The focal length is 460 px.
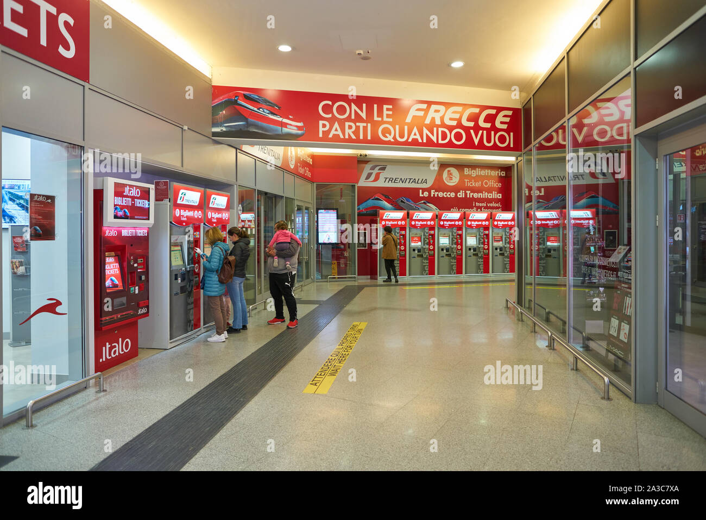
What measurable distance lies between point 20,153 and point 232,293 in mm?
3025

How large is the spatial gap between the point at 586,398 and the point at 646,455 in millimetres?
1009

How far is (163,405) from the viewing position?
3.74 metres

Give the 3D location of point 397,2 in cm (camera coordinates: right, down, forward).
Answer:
(46, -270, 479)

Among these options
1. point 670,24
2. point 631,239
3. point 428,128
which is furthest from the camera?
point 428,128

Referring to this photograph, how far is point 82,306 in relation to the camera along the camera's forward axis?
13.8 feet

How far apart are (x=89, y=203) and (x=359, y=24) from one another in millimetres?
3512

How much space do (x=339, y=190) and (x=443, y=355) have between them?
359 inches

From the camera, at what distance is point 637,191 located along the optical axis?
3625 millimetres

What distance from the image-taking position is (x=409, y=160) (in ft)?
47.2

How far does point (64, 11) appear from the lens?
12.3ft

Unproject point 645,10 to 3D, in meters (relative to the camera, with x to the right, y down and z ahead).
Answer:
(2.19, -1.87, 3.42)

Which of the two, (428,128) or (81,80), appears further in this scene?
(428,128)

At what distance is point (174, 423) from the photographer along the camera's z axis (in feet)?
11.1

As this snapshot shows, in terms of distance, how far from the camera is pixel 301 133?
22.0ft

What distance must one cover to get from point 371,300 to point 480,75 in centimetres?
475

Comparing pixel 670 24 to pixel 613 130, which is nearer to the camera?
pixel 670 24

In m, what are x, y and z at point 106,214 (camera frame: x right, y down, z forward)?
(-2.34, -0.43, 4.33)

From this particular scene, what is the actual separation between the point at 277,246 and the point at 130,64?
9.67ft

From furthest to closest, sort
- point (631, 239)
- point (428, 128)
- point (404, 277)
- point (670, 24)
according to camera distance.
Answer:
point (404, 277) > point (428, 128) > point (631, 239) > point (670, 24)

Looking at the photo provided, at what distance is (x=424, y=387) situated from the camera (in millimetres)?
4125

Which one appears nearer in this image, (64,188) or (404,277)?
(64,188)

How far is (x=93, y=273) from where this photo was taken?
4.37 m
